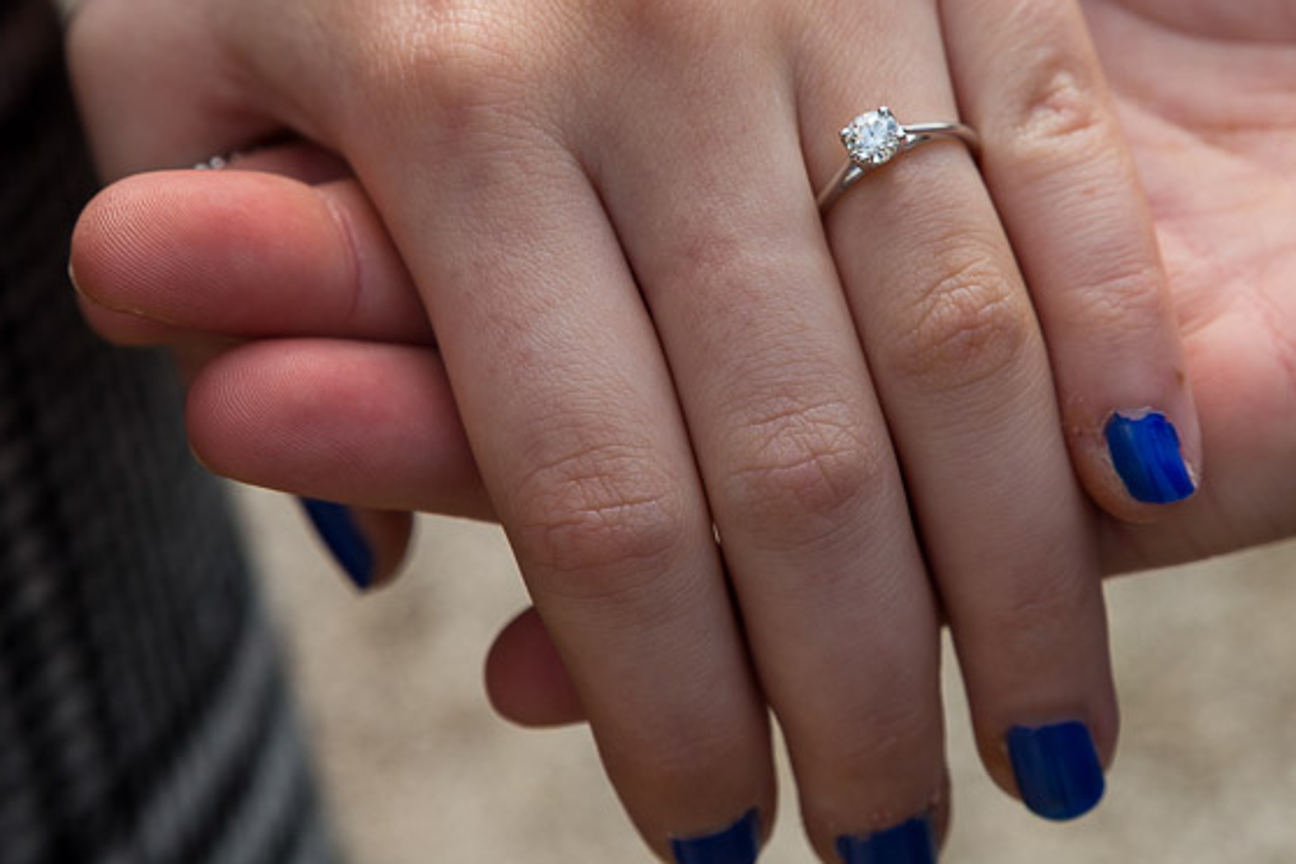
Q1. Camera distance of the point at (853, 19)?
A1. 288 millimetres

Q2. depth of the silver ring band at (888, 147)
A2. 285 millimetres

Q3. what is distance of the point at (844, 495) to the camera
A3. 279 millimetres

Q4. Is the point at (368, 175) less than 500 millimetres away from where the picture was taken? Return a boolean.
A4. True

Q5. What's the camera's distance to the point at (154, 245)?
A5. 279 millimetres

